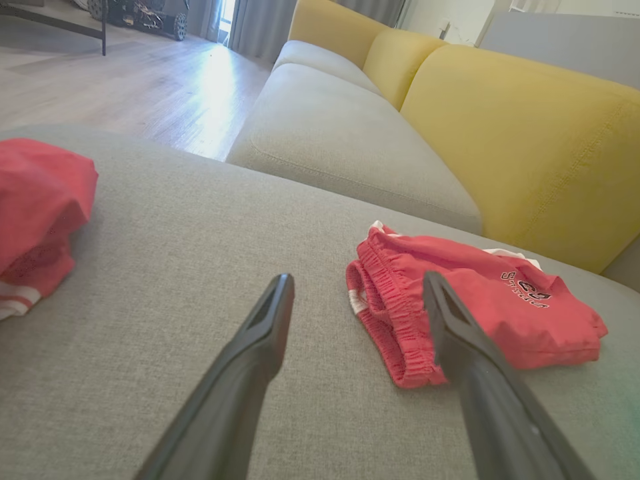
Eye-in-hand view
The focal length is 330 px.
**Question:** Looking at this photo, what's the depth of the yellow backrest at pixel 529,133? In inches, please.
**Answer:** 27.1 inches

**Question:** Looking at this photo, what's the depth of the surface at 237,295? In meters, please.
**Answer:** 0.241 meters

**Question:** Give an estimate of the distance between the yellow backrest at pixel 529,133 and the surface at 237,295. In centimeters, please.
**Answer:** 74.7 centimeters

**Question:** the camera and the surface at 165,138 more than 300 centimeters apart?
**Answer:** no

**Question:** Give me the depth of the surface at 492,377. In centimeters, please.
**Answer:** 6.3 centimeters

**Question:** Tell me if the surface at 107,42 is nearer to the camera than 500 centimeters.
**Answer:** yes

